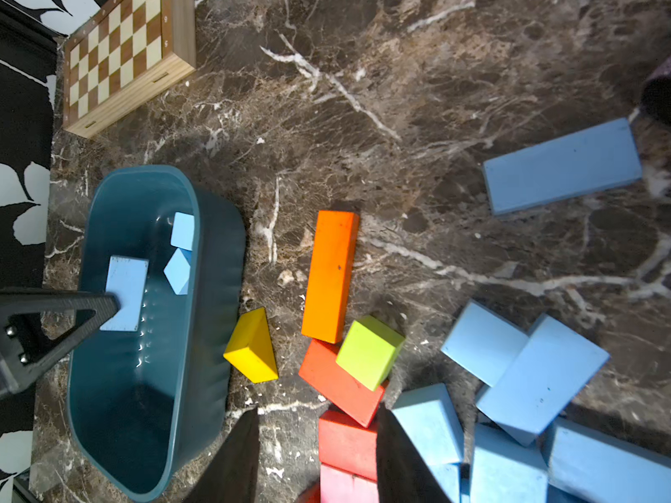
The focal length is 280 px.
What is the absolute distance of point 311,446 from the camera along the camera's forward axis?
217 mm

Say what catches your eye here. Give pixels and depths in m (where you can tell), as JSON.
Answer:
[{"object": "pink block", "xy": [348, 489]}, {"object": "lone blue brick", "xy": [561, 164], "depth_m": 0.158}]

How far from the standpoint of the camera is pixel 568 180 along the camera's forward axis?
0.156 metres

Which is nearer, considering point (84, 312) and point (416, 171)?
point (416, 171)

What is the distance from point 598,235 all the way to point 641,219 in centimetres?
1.8

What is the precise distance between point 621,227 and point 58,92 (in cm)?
72.9

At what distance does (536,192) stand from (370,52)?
0.497 feet

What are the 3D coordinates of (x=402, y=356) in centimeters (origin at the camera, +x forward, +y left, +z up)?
(19.5, -4.5, -6.7)

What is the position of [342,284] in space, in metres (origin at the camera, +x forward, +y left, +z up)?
(0.202, -0.004, -0.022)

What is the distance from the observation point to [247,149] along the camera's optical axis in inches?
10.47

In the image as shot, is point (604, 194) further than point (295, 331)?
No

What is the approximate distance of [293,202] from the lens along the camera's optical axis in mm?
240

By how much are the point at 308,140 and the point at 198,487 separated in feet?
0.740

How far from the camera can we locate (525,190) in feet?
0.535

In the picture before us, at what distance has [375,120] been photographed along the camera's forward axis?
0.216 m

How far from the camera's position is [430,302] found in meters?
0.191

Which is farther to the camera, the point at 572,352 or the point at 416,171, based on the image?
the point at 416,171

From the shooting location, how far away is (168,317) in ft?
0.961
